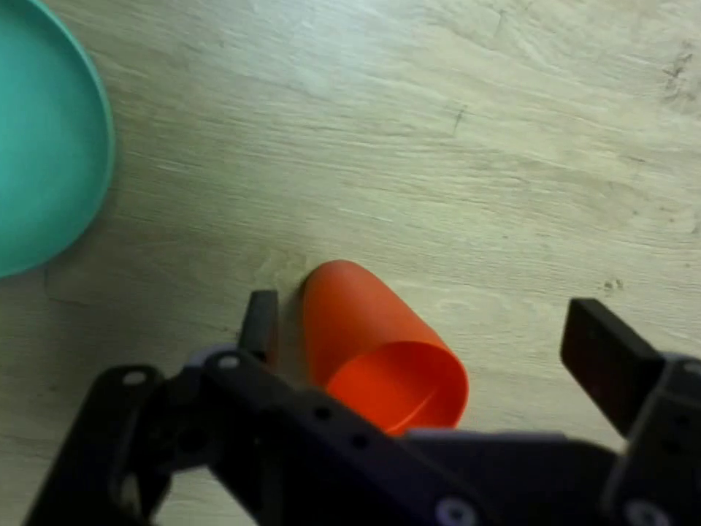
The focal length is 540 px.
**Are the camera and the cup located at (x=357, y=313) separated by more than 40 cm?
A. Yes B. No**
B. No

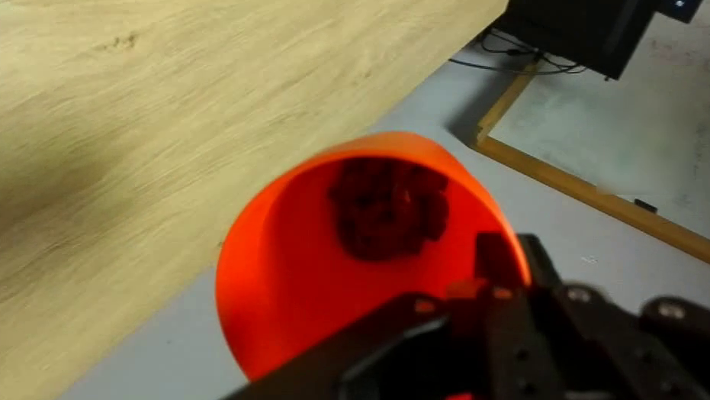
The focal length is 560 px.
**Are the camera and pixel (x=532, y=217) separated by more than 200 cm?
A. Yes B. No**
B. No

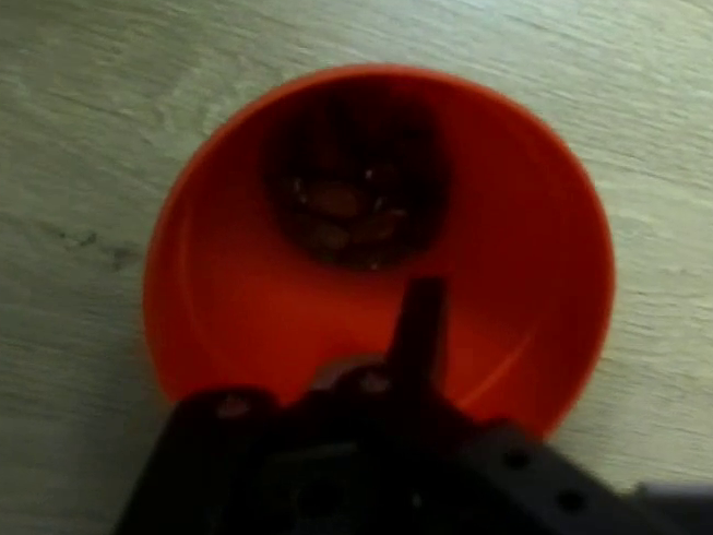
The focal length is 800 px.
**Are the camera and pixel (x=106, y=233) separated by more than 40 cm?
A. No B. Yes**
A. No

